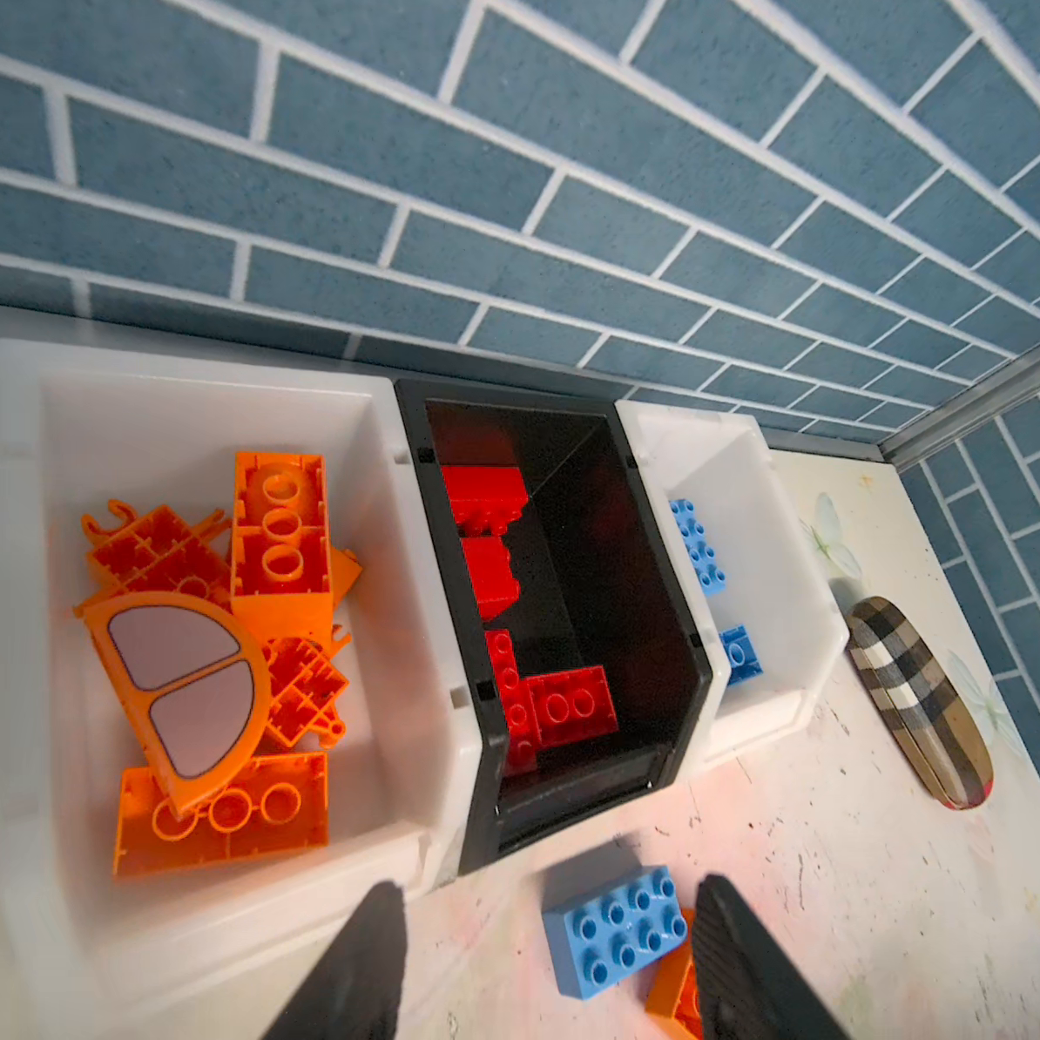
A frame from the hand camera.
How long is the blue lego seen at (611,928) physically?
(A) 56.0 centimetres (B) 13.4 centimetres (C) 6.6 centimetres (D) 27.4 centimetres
(C) 6.6 centimetres
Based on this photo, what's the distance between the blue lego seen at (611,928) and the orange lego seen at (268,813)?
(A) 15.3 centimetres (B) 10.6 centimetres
(A) 15.3 centimetres
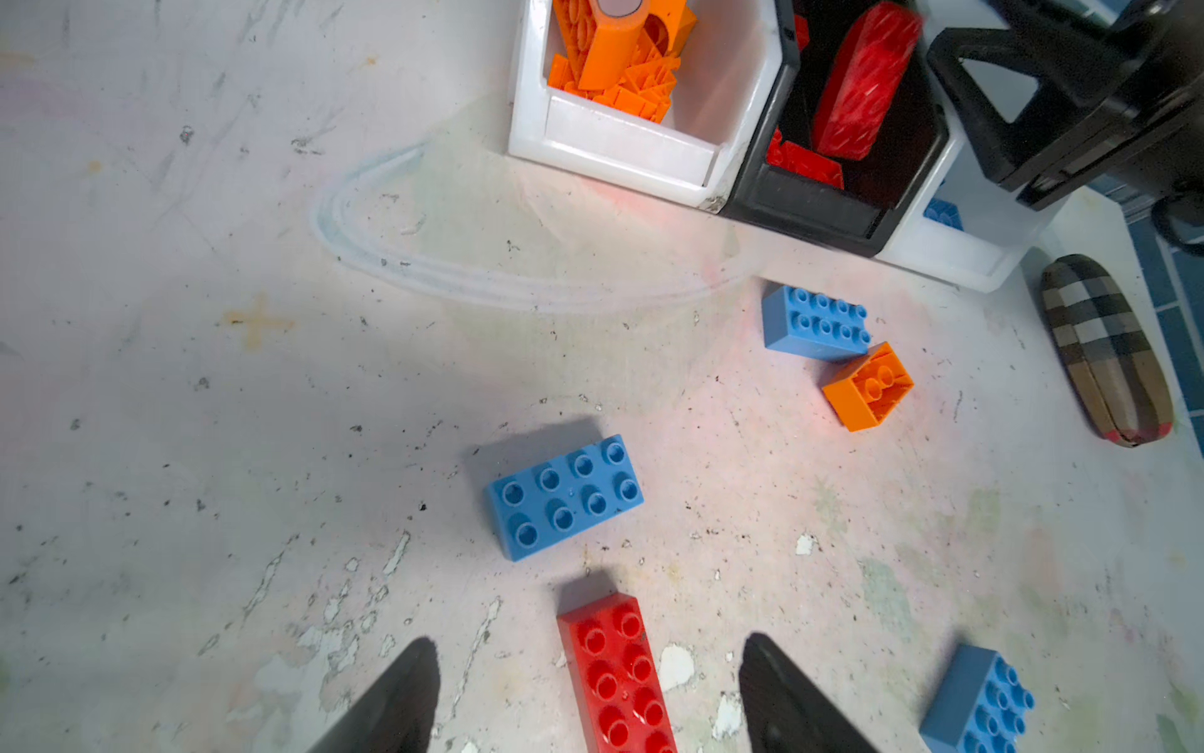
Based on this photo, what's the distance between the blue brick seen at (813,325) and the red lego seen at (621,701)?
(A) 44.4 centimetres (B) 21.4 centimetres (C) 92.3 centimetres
(B) 21.4 centimetres
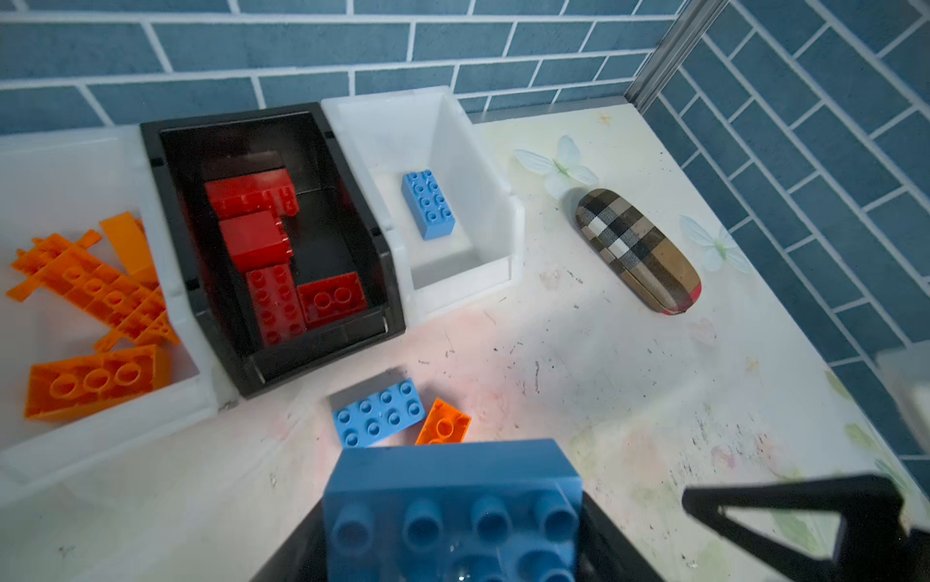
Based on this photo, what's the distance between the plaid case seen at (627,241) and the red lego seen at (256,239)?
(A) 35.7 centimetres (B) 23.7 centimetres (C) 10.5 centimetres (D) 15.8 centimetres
(A) 35.7 centimetres
